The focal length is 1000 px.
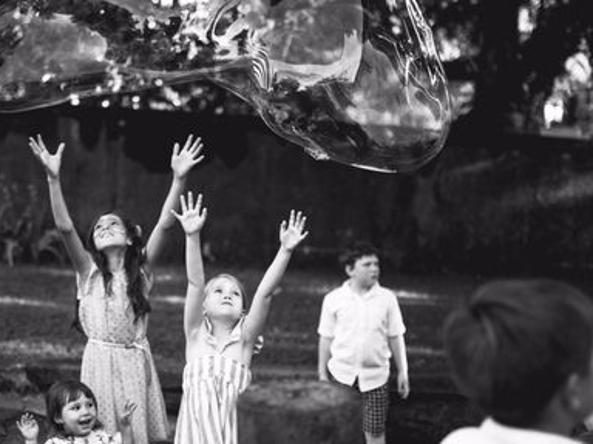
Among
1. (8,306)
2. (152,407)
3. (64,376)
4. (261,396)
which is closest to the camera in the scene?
(261,396)

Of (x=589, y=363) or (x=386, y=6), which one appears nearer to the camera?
(x=589, y=363)

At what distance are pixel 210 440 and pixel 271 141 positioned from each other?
8876mm

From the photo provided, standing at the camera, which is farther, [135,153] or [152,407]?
[135,153]

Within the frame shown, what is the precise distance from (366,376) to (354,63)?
1.65 m

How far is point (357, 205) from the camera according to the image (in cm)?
1270

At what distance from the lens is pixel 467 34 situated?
1260 centimetres

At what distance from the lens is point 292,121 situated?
4858 mm

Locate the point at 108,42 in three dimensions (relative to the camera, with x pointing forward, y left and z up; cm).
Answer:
(509, 96, 92)

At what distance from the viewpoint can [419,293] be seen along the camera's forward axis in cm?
1077

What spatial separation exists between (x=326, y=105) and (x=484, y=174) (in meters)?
8.20

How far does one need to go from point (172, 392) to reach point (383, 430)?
171cm

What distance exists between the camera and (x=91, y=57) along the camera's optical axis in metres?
5.15

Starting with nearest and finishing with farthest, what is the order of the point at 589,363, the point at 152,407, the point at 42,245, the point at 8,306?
the point at 589,363, the point at 152,407, the point at 8,306, the point at 42,245

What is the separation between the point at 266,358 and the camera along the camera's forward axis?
7404 mm

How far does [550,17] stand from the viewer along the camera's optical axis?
11494 mm

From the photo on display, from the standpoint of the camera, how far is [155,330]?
26.7 ft

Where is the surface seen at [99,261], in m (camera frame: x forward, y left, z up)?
(4.52, 0.90, -0.18)

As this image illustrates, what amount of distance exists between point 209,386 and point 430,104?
5.97ft

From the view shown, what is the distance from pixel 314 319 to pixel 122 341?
15.4 ft

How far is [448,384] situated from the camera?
22.3ft

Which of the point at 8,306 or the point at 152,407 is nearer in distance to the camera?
the point at 152,407

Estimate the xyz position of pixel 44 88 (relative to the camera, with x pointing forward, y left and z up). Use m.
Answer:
(5.05, 1.28, 0.68)
